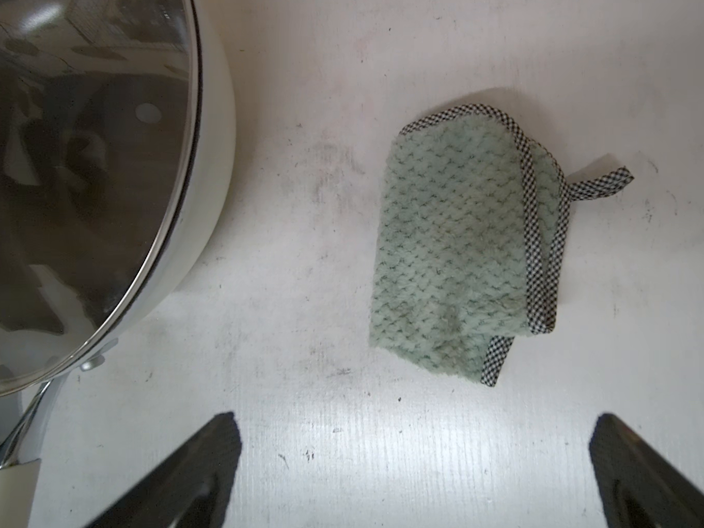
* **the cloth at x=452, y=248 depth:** 0.20 m
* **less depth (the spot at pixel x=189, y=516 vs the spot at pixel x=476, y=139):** the spot at pixel x=189, y=516
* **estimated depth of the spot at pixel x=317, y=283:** 0.26 m
